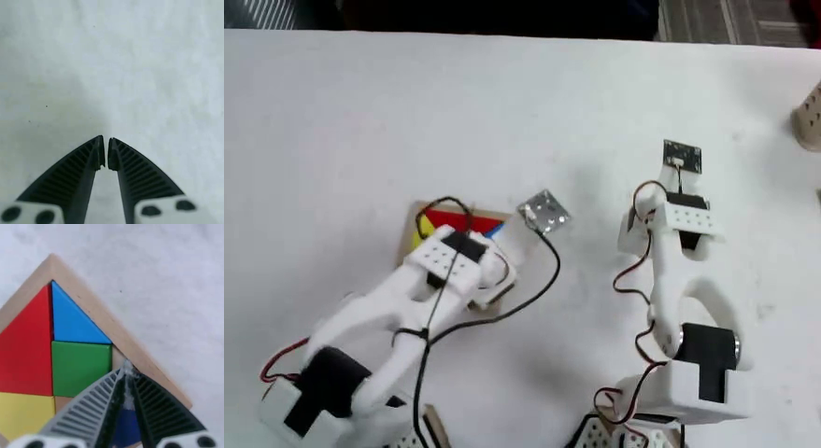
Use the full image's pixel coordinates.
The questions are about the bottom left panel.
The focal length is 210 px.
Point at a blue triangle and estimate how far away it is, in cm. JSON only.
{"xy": [73, 324], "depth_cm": 12.0}
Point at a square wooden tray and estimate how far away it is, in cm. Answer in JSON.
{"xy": [83, 298], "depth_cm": 11.8}
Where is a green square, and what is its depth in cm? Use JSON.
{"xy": [80, 369], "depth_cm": 12.5}
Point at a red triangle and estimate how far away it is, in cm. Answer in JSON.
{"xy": [22, 350], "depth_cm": 12.7}
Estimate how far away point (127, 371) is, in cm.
12.4
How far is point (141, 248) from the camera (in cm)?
11.7
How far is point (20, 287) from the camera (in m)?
0.120
